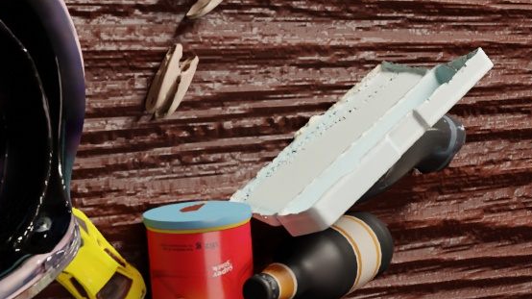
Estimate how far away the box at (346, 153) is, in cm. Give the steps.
Edges: (291, 234), (482, 48)
True span ≈ 20.8 cm
Span in pixels = sqrt((482 - 291)^2 + (234 - 48)^2) = 267 px
Focal length ≈ 880 px
Distance = focal length * true span / span in pixels = 880 * 20.8 / 267 = 68.6 cm
